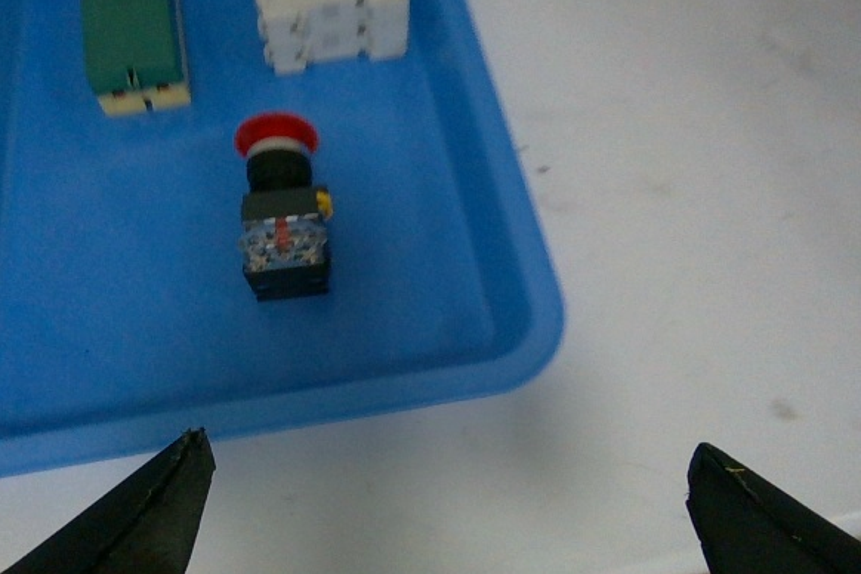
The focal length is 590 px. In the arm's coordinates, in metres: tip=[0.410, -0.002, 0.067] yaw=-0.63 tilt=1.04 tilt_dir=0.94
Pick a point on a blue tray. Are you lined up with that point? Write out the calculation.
Blue tray: pixel (3, 321)
Going straight down, the gripper lands at: (399, 557)
Error right in the image: about -0.186 m
Error up in the image: about 0.097 m
Image right, in the arm's axes = (cos(yaw), sin(yaw)) = (cos(-0.63), sin(-0.63)) = (0.808, -0.589)
Image up, in the arm's axes = (-sin(yaw), cos(yaw)) = (0.589, 0.808)
Move = error right * image right + error up * image up = -0.186 * (0.808, -0.589) + 0.097 * (0.589, 0.808) = (-0.093, 0.188) m
Target = tip + move = (0.410, -0.002) + (-0.093, 0.188) = (0.317, 0.186) m
Length of the move = sqrt((-0.093)^2 + 0.188^2) = 0.210 m
Lined up (within 0.02 m)? 0.210 >= 0.02, so no
